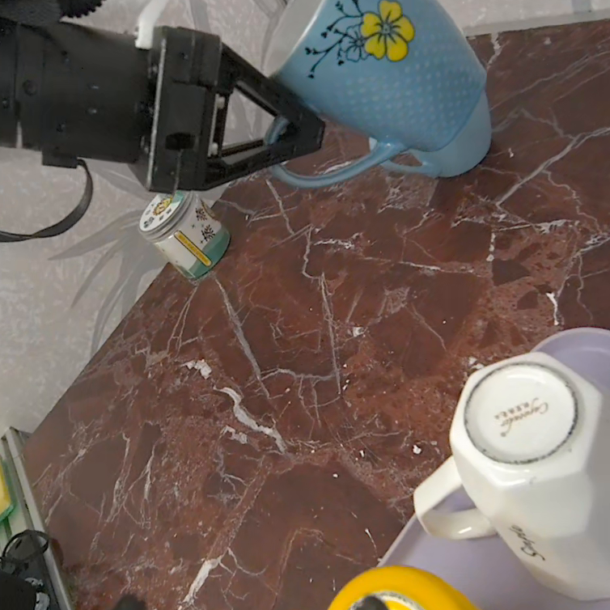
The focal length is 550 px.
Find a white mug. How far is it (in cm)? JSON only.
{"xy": [548, 463], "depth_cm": 21.8}
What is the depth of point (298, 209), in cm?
64.4
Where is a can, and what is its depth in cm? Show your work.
Position in the image: (182, 227)
Endpoints: (162, 254), (209, 206)
Size in pixels = √((209 − 162)² + (254 − 206)²) = 67 px
Actual size ≈ 8.0 cm
Depth = focal length × actual size ÷ size in pixels = 550 × 8.0 ÷ 67 = 65.7 cm
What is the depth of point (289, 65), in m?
0.271
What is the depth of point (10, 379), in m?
0.782
